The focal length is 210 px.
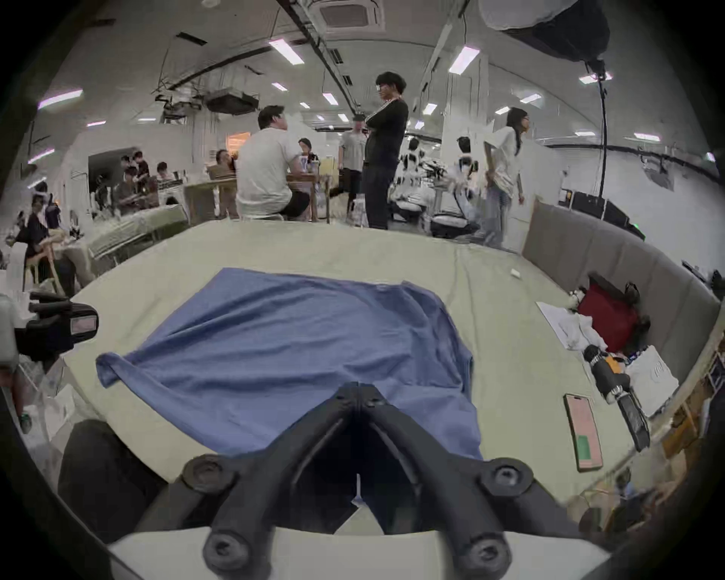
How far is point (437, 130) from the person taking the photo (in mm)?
5771

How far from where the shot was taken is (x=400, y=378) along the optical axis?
11.71 inches

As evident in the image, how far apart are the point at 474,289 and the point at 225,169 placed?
288.9 centimetres

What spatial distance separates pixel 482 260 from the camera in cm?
84.7

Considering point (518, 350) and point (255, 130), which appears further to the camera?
point (255, 130)

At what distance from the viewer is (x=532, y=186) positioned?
219.3 cm

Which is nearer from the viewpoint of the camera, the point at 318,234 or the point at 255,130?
the point at 318,234

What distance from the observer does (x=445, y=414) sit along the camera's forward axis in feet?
0.76

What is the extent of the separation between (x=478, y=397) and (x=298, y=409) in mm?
270

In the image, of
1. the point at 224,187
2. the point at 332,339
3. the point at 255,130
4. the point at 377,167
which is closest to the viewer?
the point at 332,339

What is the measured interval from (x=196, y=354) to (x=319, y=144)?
839.7cm

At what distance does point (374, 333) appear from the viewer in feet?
1.27

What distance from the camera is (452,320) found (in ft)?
1.49

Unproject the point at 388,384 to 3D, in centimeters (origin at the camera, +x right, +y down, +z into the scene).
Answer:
(3.7, 13.3, 28.3)

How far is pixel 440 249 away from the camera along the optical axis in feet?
2.95

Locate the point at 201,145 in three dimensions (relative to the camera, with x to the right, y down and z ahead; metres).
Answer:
(-5.227, -4.695, 4.594)

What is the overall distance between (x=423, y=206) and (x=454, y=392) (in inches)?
163.22

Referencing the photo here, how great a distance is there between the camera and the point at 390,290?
46.3cm

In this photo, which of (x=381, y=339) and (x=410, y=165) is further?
(x=410, y=165)

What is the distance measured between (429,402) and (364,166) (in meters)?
1.81

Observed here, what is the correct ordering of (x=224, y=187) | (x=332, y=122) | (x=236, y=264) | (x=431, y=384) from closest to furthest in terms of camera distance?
(x=431, y=384) < (x=236, y=264) < (x=224, y=187) < (x=332, y=122)

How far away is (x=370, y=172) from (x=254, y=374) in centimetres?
173.3

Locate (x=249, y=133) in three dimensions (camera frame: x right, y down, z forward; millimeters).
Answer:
(-3676, -5080, 5129)
